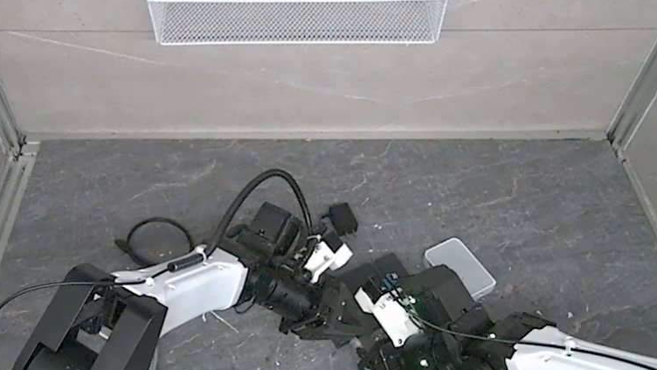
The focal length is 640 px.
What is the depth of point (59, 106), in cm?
122.5
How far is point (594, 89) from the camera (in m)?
1.194
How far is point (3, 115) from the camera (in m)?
1.209
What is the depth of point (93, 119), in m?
1.246
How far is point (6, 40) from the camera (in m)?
1.106
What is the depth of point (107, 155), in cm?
121.5
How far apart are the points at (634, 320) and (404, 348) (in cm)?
44.3
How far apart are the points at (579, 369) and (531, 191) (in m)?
0.633
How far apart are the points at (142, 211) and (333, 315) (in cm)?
45.7
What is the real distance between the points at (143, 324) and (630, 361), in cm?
41.3
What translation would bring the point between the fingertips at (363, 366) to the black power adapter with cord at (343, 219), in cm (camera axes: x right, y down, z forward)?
-0.8, -19.4, 21.5
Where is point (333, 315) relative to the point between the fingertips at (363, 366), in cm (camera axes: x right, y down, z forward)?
-4.6, -8.3, -6.4
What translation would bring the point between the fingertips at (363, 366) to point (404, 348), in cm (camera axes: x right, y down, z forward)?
4.1, -4.8, -9.6
